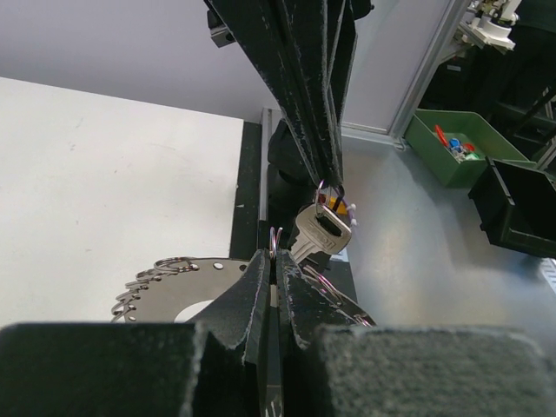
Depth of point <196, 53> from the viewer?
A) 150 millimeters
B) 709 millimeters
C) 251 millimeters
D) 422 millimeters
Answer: B
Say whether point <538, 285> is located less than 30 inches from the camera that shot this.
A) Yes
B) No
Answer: A
